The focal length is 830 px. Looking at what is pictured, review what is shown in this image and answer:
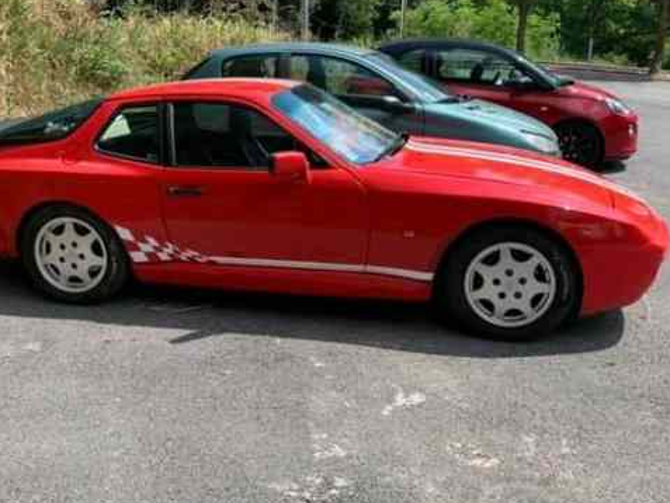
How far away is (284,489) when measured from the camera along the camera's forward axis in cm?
318

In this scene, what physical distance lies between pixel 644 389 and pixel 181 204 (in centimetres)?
271

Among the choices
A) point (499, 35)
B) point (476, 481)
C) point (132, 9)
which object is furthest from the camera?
point (499, 35)

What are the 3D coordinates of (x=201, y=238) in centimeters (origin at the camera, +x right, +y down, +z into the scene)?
(-79, -8, 488)

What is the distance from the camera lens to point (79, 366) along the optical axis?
14.0 feet

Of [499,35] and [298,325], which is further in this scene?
[499,35]

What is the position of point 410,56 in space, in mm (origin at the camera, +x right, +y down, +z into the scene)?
(897, -2305, 9986)

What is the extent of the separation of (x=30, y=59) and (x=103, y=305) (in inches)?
240

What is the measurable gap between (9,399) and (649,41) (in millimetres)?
42510

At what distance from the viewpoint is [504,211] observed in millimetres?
4486

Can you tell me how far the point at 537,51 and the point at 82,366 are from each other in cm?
2973

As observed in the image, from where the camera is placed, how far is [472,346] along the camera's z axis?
14.9 feet

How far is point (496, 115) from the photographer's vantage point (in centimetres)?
792

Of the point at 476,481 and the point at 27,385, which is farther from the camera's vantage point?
the point at 27,385

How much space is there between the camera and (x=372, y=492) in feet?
10.4

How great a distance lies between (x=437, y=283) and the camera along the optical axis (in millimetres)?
4668

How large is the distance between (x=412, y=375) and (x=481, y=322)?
2.12 ft

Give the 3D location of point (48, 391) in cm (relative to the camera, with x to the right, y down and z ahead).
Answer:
(-140, 68, 399)

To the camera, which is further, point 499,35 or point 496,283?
point 499,35

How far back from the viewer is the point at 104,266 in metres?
5.07

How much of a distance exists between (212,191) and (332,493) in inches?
86.7

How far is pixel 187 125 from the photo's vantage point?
4.98 meters

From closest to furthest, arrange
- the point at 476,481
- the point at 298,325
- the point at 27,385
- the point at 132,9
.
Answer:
the point at 476,481 < the point at 27,385 < the point at 298,325 < the point at 132,9
